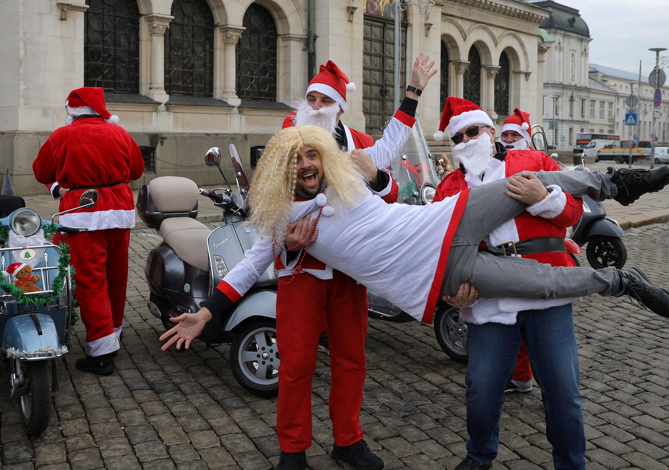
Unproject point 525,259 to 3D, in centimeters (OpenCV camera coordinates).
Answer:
(81, 11, 301)

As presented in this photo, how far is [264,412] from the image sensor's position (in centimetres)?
421

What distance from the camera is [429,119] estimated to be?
2532cm

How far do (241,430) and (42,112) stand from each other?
12.8 meters

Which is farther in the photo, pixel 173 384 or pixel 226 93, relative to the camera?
pixel 226 93

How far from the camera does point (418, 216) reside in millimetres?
3012

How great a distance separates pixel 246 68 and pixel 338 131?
16.4 metres

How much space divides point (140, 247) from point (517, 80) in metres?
25.4

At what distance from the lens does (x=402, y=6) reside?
22.9 m

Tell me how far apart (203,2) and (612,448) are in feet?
56.9

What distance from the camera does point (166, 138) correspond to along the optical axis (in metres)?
17.3

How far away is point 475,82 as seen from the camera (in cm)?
3005

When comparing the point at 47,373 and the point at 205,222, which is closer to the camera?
the point at 47,373

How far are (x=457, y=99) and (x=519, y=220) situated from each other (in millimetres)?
971

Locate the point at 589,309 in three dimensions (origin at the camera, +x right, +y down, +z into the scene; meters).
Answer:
(2.53, 0.73, 7.03)

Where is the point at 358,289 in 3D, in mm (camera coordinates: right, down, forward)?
(115, 267, 3415)

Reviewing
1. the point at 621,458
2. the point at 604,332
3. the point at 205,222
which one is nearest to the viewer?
the point at 621,458

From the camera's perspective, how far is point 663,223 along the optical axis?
14.7 meters

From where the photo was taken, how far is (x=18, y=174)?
14.4m

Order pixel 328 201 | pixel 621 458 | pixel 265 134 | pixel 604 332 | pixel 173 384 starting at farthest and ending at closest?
pixel 265 134
pixel 604 332
pixel 173 384
pixel 621 458
pixel 328 201

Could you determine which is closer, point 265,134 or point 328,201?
point 328,201

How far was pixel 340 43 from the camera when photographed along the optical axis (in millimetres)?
20569

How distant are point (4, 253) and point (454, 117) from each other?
2.60 m
